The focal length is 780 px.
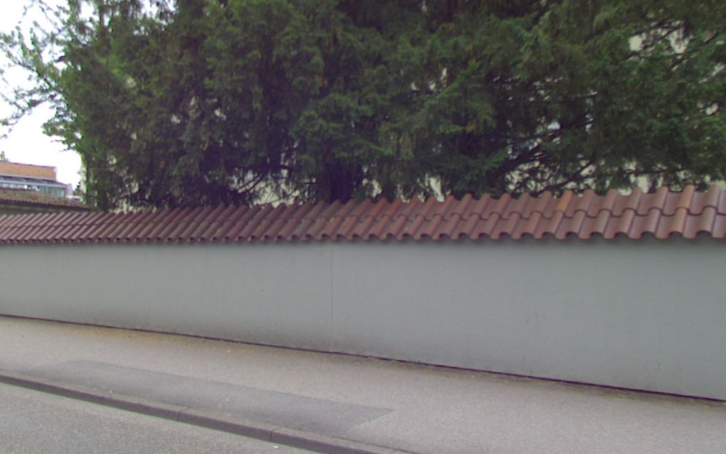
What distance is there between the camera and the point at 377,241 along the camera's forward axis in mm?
9042

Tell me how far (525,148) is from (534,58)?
9.42 feet

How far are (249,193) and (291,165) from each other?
1046 mm

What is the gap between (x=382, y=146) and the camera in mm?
9823

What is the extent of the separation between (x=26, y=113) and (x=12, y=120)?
477 millimetres

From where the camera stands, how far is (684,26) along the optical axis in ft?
37.5

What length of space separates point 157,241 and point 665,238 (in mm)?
6482

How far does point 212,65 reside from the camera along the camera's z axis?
11.2 m

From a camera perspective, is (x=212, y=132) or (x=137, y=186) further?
(x=137, y=186)

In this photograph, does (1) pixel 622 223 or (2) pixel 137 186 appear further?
(2) pixel 137 186

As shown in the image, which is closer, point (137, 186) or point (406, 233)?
point (406, 233)

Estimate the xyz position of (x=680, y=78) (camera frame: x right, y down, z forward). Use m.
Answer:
(3.40, -1.59, 9.18)

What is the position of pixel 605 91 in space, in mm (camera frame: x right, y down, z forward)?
(2850, -1583, 9924)

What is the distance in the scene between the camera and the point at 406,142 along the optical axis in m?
9.49

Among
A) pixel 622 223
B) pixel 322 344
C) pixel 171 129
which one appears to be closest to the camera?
pixel 622 223

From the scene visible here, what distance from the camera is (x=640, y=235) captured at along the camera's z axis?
7612 mm

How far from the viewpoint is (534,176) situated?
42.9 feet

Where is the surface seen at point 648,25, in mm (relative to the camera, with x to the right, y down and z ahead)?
(3274, -2307, 9769)

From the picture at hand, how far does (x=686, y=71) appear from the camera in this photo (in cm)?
920

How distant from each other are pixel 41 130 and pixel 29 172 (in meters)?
51.7

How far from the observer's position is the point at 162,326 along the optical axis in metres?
10.8

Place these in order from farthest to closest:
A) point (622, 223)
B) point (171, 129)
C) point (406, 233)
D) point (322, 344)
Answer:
point (171, 129), point (322, 344), point (406, 233), point (622, 223)

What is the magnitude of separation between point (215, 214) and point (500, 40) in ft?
17.5
